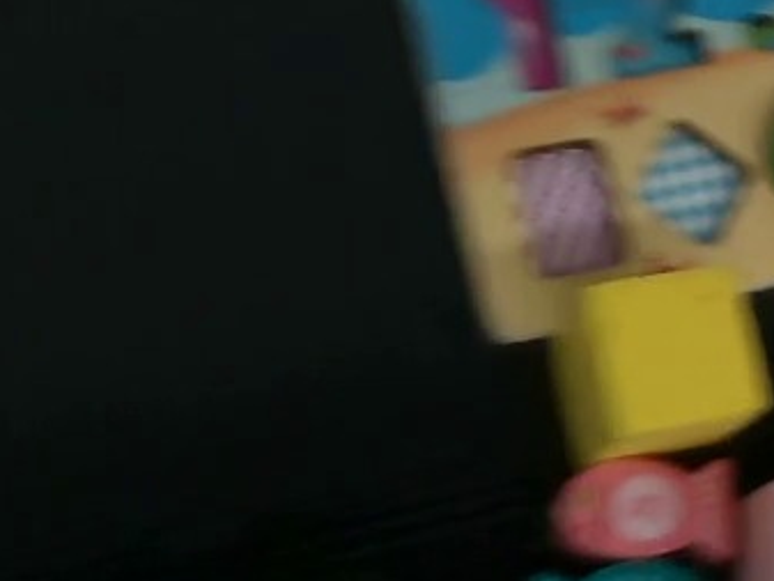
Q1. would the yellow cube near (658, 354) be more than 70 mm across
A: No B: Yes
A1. A

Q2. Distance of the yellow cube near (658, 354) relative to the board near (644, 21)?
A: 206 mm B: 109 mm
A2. B

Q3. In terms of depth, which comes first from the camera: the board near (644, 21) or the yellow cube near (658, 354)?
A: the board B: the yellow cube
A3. B

